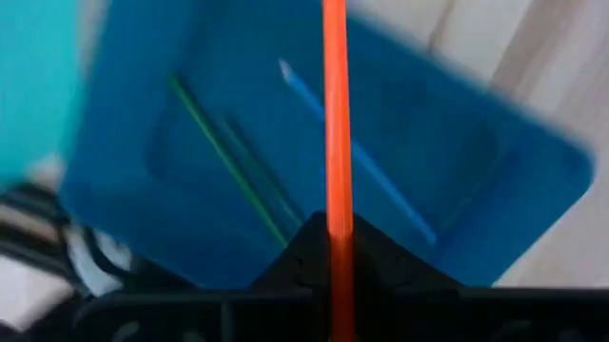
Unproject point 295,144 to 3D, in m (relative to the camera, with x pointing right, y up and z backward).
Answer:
(-0.009, 0.022, -0.232)

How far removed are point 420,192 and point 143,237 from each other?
0.673 feet

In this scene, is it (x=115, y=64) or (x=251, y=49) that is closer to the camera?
(x=115, y=64)

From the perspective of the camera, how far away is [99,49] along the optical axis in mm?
163

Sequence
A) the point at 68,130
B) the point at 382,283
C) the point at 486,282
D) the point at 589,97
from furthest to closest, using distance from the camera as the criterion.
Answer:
the point at 68,130 → the point at 589,97 → the point at 486,282 → the point at 382,283

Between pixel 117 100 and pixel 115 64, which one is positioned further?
pixel 117 100

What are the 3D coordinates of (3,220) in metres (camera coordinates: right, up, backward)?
(-0.285, -0.044, -0.287)

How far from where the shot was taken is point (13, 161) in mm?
204

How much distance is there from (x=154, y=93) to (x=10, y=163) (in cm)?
10.2

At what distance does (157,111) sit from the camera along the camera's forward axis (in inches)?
9.37

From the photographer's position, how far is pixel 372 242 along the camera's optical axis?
0.079 metres

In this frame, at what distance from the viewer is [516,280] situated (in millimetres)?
242

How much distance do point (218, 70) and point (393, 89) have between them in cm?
12.5

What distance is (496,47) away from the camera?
0.193 metres

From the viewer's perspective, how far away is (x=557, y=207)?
156 mm

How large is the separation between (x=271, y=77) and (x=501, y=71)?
0.153 meters

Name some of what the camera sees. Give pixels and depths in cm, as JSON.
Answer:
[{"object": "dark blue bin", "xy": [457, 123], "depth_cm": 21.1}]

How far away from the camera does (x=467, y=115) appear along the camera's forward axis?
0.682 ft
